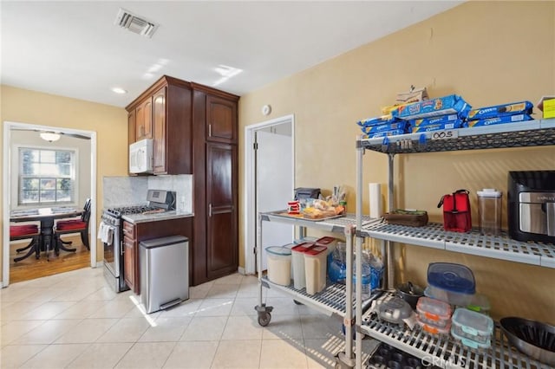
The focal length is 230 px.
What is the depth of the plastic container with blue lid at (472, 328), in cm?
119.3
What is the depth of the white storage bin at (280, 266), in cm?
200.0
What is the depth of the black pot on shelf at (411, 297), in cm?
159.9
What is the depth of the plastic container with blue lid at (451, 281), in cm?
146.3
